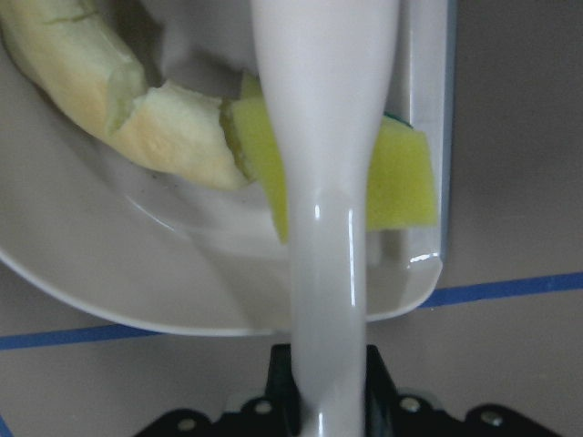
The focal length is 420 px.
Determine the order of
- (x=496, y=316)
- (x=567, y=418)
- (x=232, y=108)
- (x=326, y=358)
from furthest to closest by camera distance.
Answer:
(x=567, y=418)
(x=496, y=316)
(x=232, y=108)
(x=326, y=358)

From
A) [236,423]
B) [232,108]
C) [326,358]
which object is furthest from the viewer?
[232,108]

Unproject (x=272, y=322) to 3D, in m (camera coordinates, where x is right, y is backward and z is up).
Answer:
(-0.009, -0.159, -0.040)

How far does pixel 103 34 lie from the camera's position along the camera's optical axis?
148 mm

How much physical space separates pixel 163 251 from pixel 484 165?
0.145m

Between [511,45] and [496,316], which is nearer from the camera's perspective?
[511,45]

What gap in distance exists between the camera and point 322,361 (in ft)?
0.423

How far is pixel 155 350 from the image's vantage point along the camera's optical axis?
9.44 inches

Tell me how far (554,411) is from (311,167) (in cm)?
21.4

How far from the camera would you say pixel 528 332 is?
213 mm

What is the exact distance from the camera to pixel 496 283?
203mm

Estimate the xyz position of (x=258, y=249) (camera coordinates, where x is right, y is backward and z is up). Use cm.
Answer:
(-1.9, -20.3, -1.6)

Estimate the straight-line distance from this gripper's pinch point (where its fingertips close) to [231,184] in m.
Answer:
0.081

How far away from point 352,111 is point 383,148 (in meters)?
0.027

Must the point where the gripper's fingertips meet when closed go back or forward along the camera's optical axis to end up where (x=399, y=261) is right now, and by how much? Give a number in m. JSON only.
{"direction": "forward", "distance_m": 0.042}

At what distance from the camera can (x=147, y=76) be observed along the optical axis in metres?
0.179

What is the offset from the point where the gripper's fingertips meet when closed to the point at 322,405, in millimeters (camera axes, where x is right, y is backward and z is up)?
(-3, 30, 2)

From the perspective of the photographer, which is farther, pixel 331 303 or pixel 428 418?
pixel 331 303

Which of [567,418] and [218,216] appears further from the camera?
[567,418]

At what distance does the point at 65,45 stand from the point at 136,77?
0.080ft

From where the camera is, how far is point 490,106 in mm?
171

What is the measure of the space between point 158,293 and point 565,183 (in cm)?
17.5

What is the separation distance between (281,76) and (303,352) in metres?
0.084

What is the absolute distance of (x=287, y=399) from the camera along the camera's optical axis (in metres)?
0.126

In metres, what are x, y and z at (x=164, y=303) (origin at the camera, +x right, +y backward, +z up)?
(-0.049, -0.155, -0.032)

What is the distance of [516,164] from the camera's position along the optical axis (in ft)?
0.588

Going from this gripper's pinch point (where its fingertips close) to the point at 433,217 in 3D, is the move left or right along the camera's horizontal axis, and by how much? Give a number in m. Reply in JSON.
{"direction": "right", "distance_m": 0.040}
